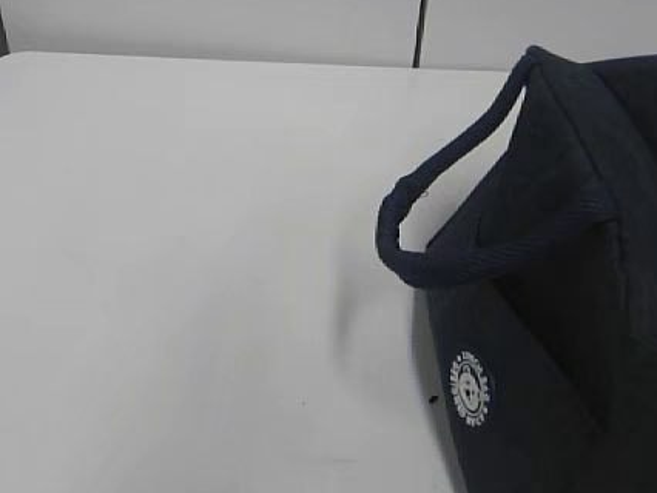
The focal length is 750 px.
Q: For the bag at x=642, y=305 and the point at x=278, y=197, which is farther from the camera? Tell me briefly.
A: That would be the point at x=278, y=197.
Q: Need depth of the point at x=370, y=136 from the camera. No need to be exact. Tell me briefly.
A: Approximately 56 cm.
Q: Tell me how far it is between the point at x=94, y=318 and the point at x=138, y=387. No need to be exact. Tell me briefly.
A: Close to 6 cm.
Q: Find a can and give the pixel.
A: I'd need a view that shows the can, and this one doesn't.
